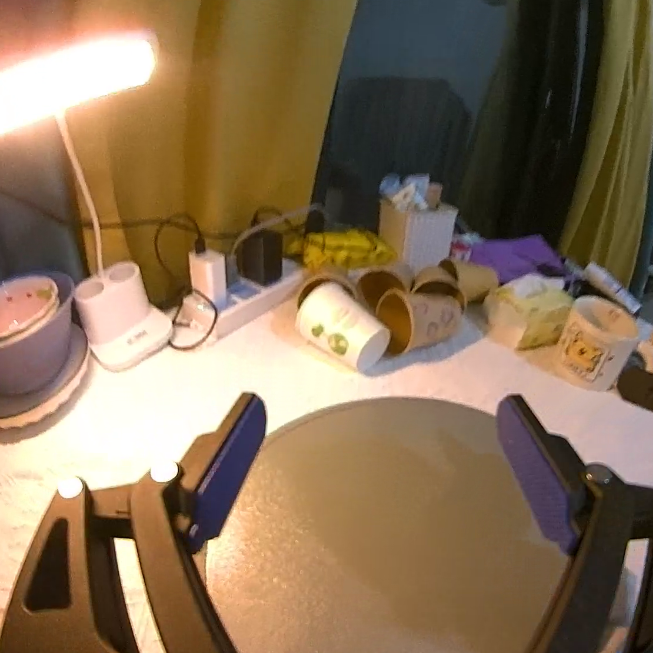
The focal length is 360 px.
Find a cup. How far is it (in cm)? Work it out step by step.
Pixel: (333, 320)
Edge pixels: (306, 296), (377, 361)
Apparent size = sqrt((377 - 306)**2 + (361 - 296)**2) = 96 px
Physical size ~ 10.1 cm
Distance from the camera = focal length * physical size / apparent size = 360 * 10.1 / 96 = 37.9 cm
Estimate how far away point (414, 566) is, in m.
0.196
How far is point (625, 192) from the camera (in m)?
0.928
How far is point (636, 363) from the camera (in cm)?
36.6
